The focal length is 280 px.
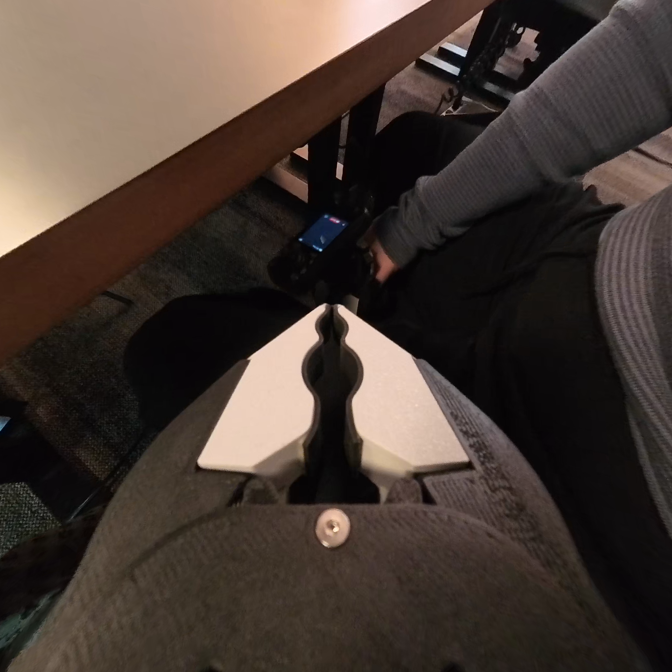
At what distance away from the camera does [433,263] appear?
0.300 meters

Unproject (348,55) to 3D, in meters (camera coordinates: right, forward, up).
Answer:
(0.007, 0.155, 0.154)

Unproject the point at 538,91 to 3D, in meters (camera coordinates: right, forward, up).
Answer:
(0.154, 0.214, 0.186)

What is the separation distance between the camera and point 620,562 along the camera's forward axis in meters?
0.136

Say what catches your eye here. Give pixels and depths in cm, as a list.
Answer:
- grey sleeve (509, 152): 23.4 cm
- small lit screen (323, 232): 25.5 cm

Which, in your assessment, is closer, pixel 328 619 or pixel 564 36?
pixel 328 619

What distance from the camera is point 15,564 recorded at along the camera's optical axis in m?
0.306

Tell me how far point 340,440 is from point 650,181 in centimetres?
194.3

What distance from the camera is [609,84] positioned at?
0.634ft

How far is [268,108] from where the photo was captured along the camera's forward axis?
0.132 m

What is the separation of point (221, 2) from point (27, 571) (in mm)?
543

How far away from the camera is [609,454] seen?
14.4cm

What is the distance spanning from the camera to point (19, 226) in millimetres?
89

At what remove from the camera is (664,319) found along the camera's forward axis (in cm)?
14.5

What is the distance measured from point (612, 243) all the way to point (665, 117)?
97mm

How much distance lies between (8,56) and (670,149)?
2348mm

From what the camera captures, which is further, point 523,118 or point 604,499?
point 523,118

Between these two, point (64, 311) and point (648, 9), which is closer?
point (64, 311)
